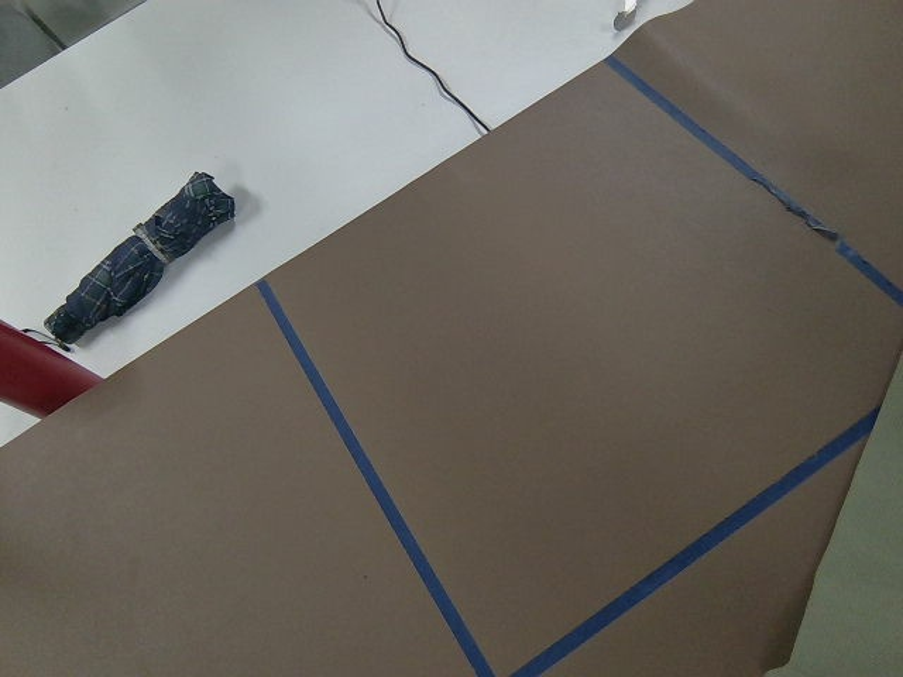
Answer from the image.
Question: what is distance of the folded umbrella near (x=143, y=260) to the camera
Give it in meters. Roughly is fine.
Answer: 0.74

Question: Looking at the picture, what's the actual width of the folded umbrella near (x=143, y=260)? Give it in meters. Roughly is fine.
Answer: 0.06

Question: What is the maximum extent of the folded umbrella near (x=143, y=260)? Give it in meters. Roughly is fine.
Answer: 0.25

